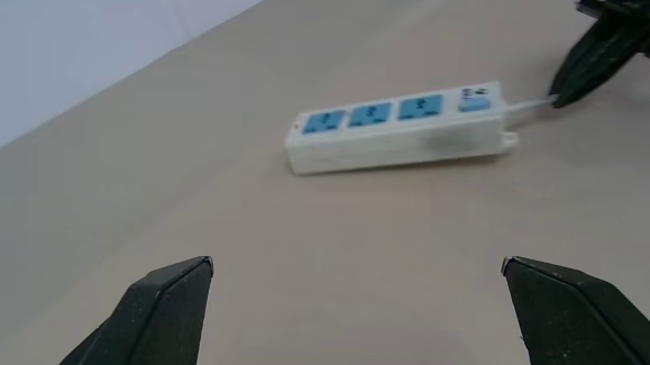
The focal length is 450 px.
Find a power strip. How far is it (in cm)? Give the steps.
Location: (455, 122)
Edge pixels: (285, 140), (506, 117)
Span in pixels = sqrt((506 - 285)**2 + (140 - 117)**2) = 222 px
Actual span ~ 15.8 cm
Depth = focal length * actual span / span in pixels = 450 * 15.8 / 222 = 32.0 cm
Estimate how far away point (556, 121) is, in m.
0.334
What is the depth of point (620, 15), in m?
0.289
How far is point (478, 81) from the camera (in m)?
0.394
